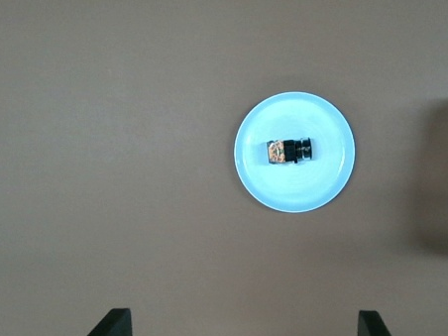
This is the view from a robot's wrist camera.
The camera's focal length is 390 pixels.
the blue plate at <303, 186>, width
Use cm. 18.7
